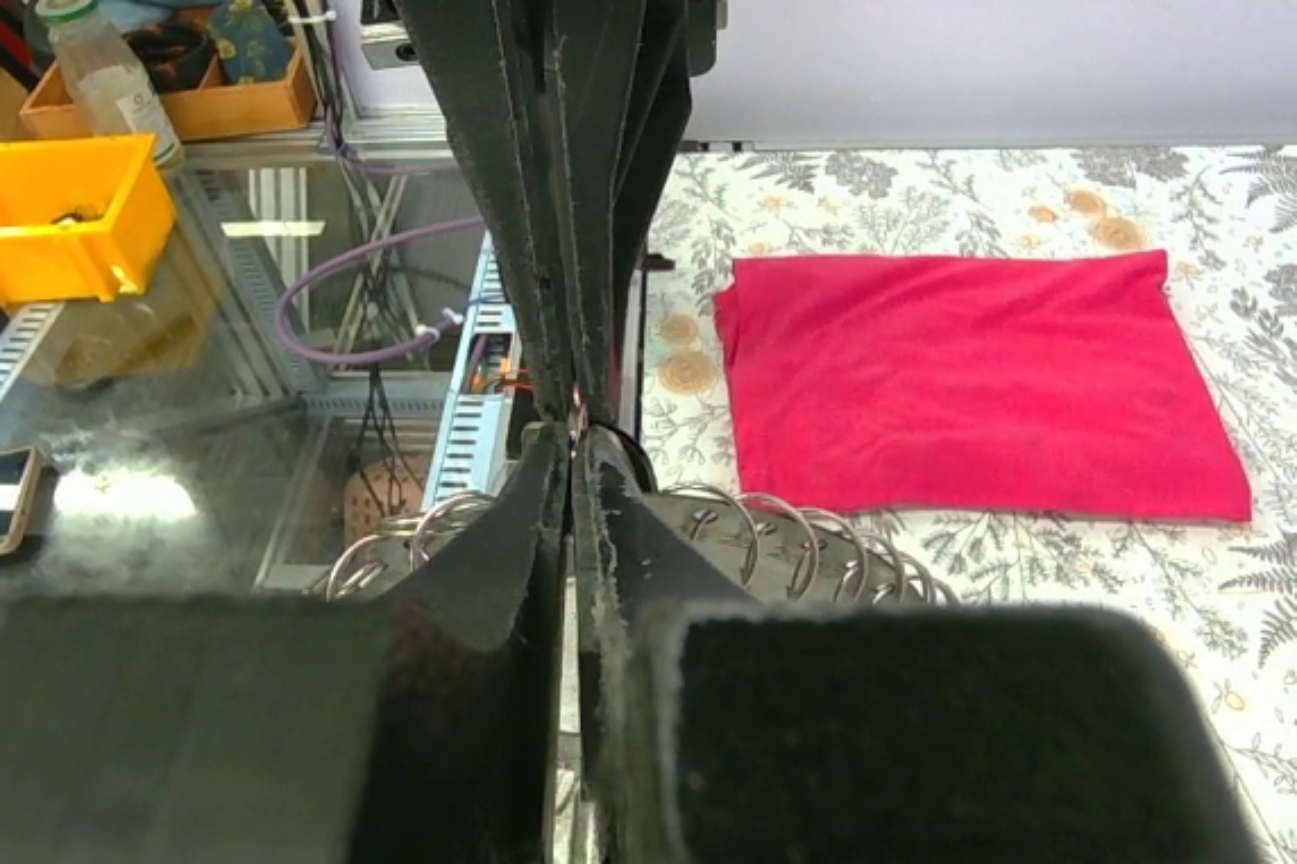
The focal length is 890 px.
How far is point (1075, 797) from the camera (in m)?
0.030
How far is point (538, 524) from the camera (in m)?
0.098
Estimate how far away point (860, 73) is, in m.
0.790
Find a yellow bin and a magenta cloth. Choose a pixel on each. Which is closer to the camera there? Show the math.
Yellow bin: pixel (30, 241), depth ≈ 65.6 cm
Magenta cloth: pixel (982, 384), depth ≈ 56.5 cm
Compare the depths: 56.5 < 65.6
Closer: magenta cloth
